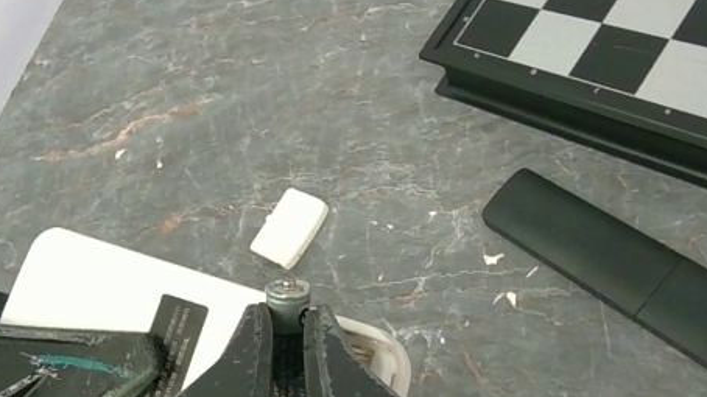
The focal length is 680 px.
(1) What's the actual width across the small white cover near column 290, row 228?
Solution: roughly 49 mm
(2) I need to know which is nearer the camera, the small white cover near column 290, row 228 or the black remote near column 637, row 276.
Solution: Should be the black remote.
(3) What's the distance from my viewpoint to the counter near column 296, row 22?
Solution: Approximately 512 mm.
